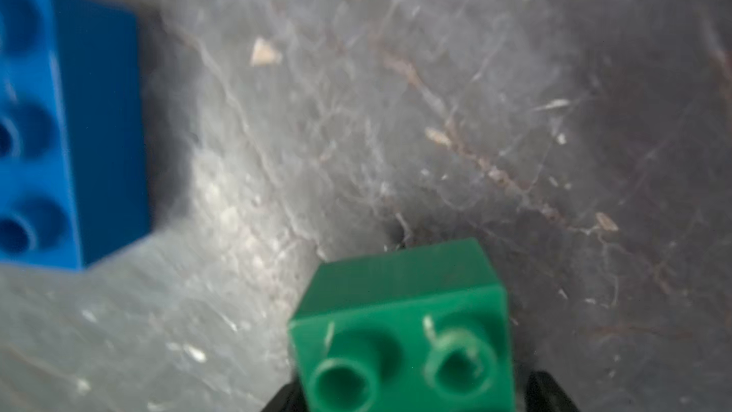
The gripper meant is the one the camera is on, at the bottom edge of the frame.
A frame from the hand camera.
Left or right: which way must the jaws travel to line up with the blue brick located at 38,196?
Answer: Left, that's it.
